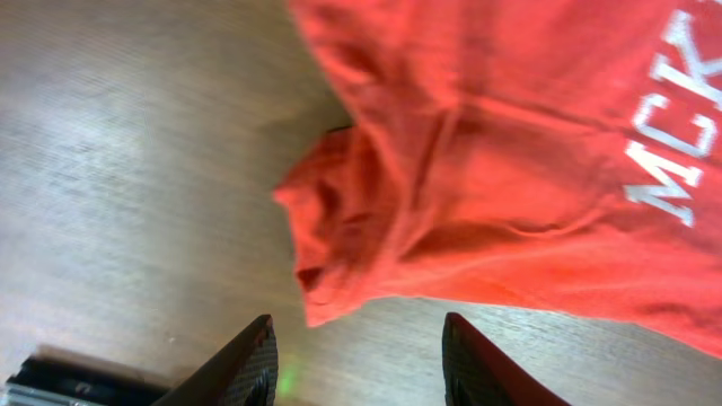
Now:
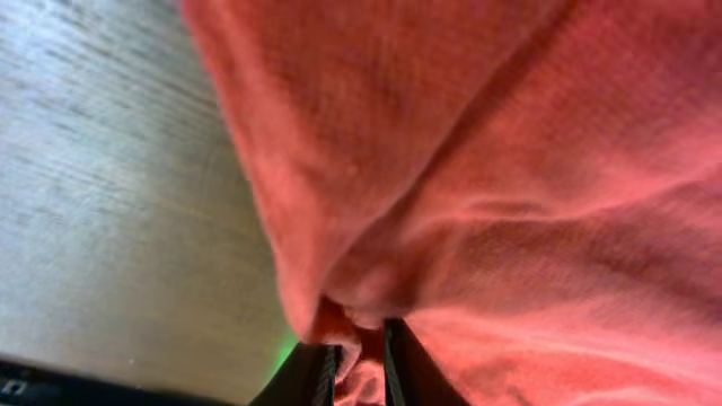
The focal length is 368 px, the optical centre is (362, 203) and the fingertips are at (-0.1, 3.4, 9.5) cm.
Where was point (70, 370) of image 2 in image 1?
[123, 370]
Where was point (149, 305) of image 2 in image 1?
[183, 262]
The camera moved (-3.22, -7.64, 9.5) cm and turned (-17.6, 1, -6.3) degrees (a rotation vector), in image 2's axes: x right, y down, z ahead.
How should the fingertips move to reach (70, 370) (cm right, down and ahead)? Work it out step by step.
Same point in image 1: (123, 370)
Lens distortion: small
Corrected for the turn = (123, 370) rotated by (17.6, -1, 6.3) degrees = (122, 223)
Shift in y = 223 − 370 = -147 px
Pixels from centre = 223 − 203 = 20 px
Depth = (focal length × move down − pixels from centre × move ahead) / shift = (368 × (-7.64) − 20 × 9.5) / (-147) = (-2811.52 − 190) / (-147) = -3001.52 / (-147) = 20.4 cm
Right of the camera ≈ -16.4 cm
Down from the camera ≈ 9.4 cm
From the fingertips = (right, down, depth) − fingertips = (-16.4, 9.4, 20.4) − (-0.1, 3.4, 9.5) = (-16.3, 6.0, 10.9) cm
Between the fingers? no
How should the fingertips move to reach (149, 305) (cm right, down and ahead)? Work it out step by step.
Same point in image 1: (183, 262)
Lens distortion: small
Corrected for the turn = (183, 262) rotated by (17.6, -1, 6.3) degrees = (175, 127)
Shift in y = 127 − 305 = -178 px
Pixels from centre = 127 − 203 = -76 px
Depth = (focal length × move down − pixels from centre × move ahead) / shift = (368 × (-7.64) − (-76) × 9.5) / (-178) = (-2811.52 − (-722)) / (-178) = -2089.52 / (-178) = 11.7 cm
Right of the camera = (x − centre x) × depth / focal length = (149 − 362) × 11.7 / 368 = -6.8 cm
Down from the camera = (y − centre y) × depth / focal length = (305 − 203) × 11.7 / 368 = 3.2 cm
From the fingertips = (right, down, depth) − fingertips = (-6.8, 3.2, 11.7) − (-0.1, 3.4, 9.5) = (-6.7, -0.2, 2.2) cm
Between the fingers? no
